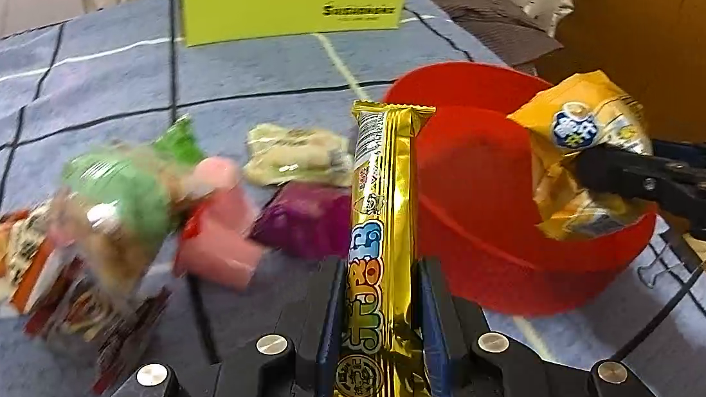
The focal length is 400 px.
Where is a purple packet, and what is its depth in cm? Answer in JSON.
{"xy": [306, 219], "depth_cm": 21.1}
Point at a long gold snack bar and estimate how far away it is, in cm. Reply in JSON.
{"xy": [380, 390], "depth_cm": 9.3}
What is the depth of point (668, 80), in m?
0.77
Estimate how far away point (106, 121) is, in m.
0.28
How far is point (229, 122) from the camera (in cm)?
30.7
